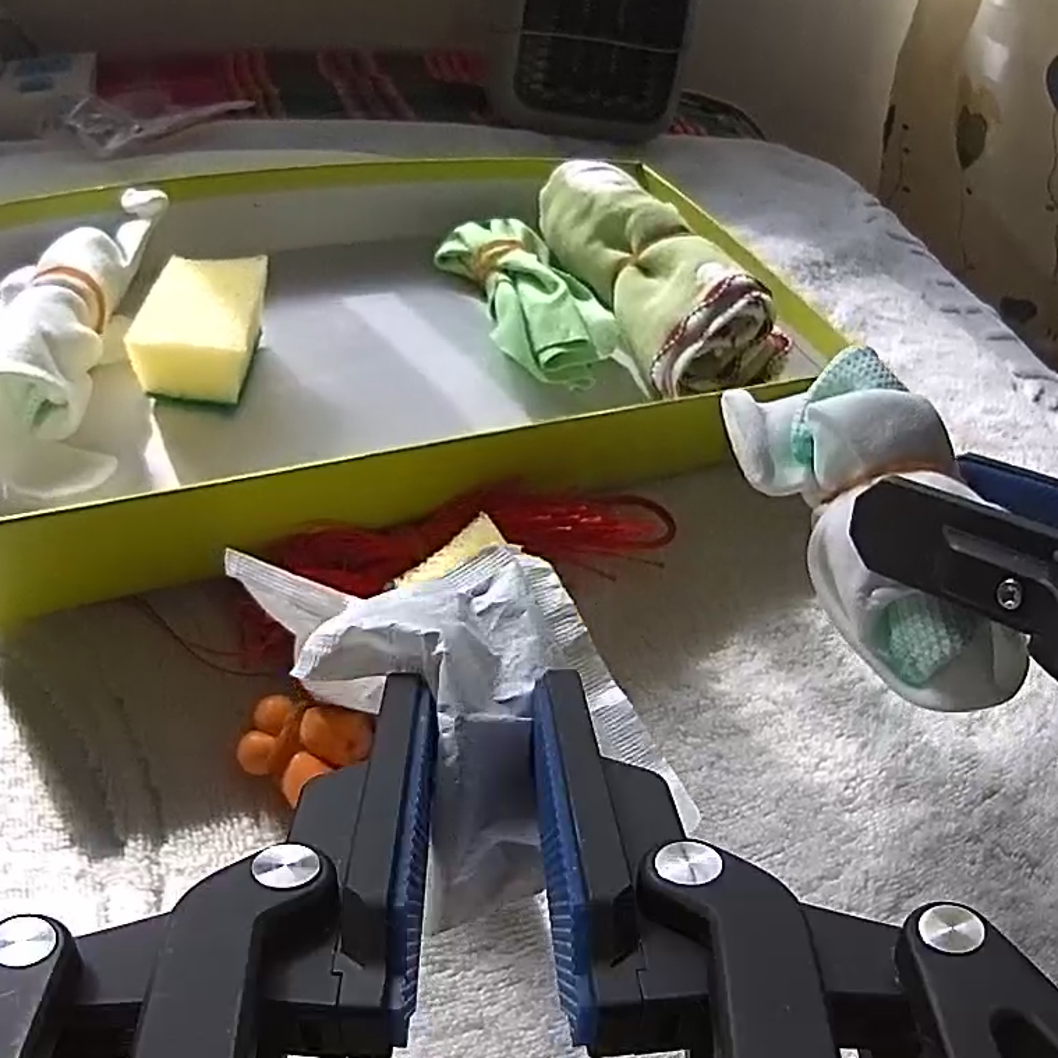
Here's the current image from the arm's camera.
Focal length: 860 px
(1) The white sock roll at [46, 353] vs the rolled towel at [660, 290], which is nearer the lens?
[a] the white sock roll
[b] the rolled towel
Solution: a
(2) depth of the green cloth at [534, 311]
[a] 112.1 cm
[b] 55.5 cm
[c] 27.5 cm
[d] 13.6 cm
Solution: c
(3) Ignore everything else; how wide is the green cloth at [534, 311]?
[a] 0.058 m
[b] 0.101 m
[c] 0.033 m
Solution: c
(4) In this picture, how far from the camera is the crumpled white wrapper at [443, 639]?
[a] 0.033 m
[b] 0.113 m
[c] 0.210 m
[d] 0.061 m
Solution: b
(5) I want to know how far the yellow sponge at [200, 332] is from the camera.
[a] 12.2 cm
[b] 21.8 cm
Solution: b
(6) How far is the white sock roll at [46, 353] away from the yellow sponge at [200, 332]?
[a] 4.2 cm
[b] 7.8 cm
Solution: a
